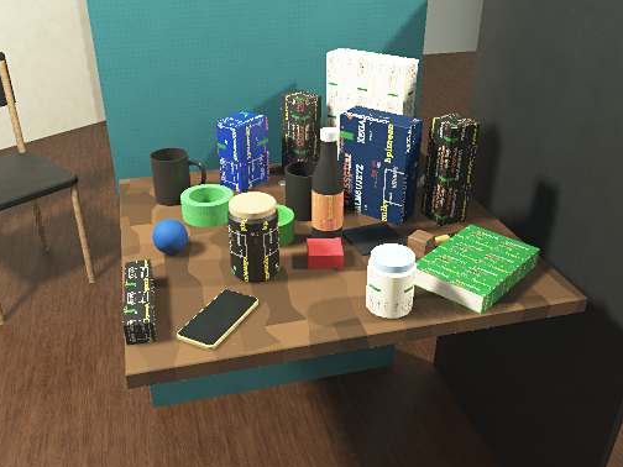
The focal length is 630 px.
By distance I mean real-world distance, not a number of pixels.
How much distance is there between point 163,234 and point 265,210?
226 millimetres

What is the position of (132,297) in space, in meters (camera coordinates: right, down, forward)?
(-0.289, 0.103, 1.013)

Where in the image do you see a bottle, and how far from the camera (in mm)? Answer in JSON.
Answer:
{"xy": [328, 189], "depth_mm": 1169}

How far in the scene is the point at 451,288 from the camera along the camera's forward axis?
107.1 cm

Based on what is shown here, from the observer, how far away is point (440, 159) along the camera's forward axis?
1265 millimetres

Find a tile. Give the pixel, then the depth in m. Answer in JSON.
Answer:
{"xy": [372, 236], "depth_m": 1.268}

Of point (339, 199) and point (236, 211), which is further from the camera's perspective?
point (339, 199)

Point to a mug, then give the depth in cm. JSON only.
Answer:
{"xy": [172, 174], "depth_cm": 135.6}

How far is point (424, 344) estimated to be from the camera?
2.22 m

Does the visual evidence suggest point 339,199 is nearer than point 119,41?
Yes

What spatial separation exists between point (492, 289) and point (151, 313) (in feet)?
1.82

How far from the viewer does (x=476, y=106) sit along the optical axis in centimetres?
165.3

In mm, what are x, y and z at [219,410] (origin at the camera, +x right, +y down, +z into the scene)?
(-283, 546, 1923)

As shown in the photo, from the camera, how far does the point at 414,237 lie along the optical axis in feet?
3.92

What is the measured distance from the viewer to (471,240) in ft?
3.91

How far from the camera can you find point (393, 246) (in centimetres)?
103.3

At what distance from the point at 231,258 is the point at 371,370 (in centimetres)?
110.9

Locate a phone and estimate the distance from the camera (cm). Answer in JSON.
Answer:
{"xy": [218, 319], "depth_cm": 101.4}

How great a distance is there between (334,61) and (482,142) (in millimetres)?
461

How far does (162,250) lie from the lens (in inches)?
46.56
